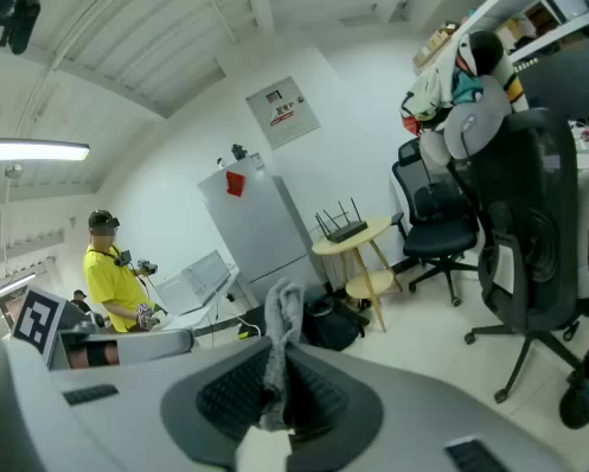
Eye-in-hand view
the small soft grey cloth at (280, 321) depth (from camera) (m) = 0.11
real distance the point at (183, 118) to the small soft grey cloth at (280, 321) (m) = 2.38
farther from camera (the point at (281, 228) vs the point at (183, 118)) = point at (183, 118)
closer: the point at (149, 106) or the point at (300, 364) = point at (300, 364)
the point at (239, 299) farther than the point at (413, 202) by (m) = 0.59
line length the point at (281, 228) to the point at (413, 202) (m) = 1.16
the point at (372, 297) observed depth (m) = 1.17
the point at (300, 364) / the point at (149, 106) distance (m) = 2.67
